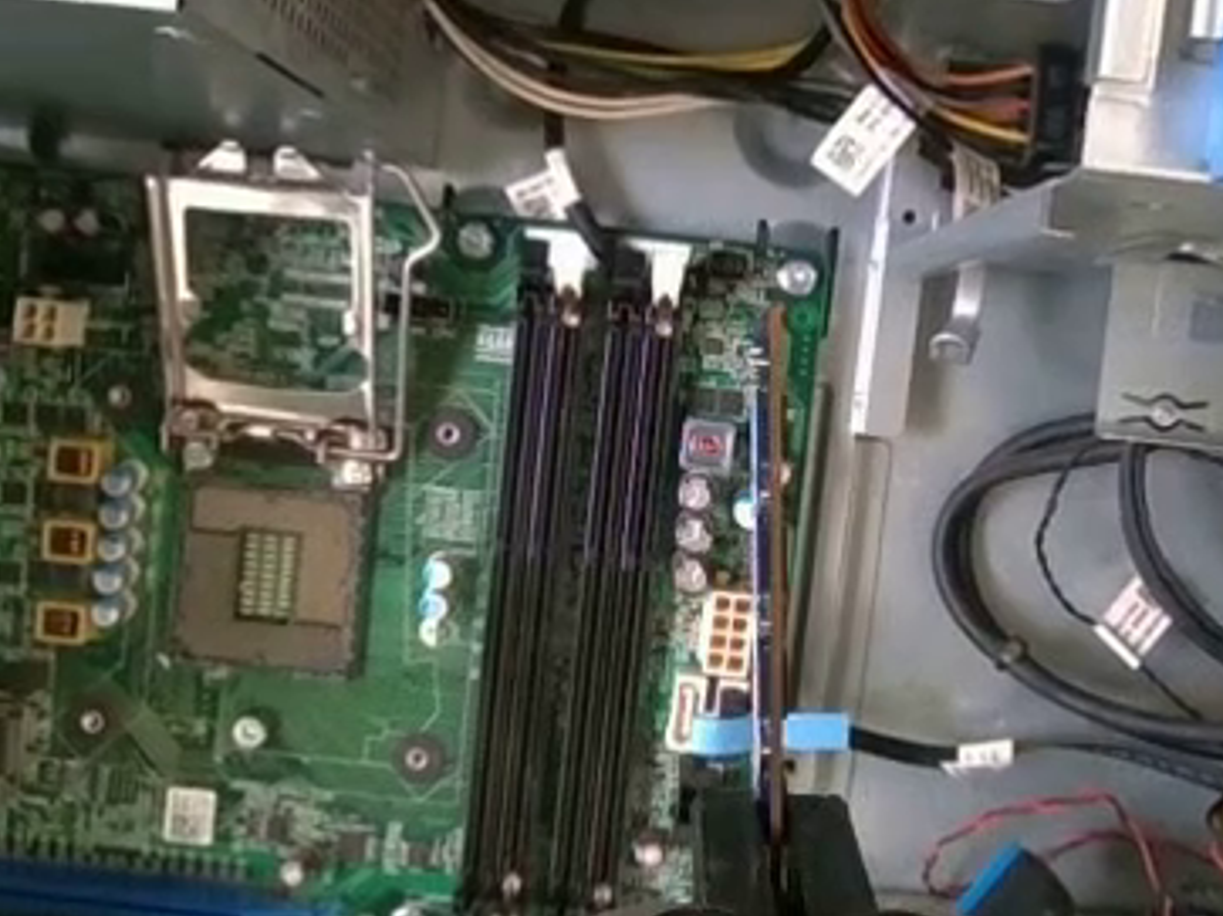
gripper aperture needed for the bare square processor socket seen at (275, 583), in centimetres? Format: JSON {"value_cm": 4.1}
